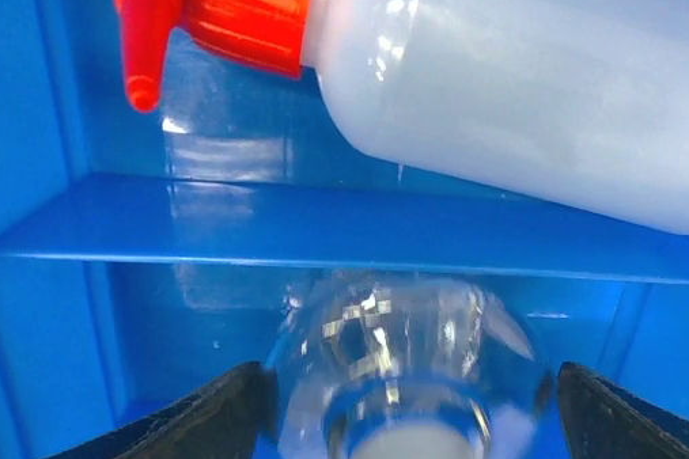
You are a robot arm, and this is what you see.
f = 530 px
Which way is the bottle at (x=650, y=99) from the fingertips, left or right, and how far?
Answer:
2.0 in to the right
Please estimate how far the bottle at (x=650, y=99) lies ahead of the gripper tips along its pointing axis.
Answer:
0.9 in
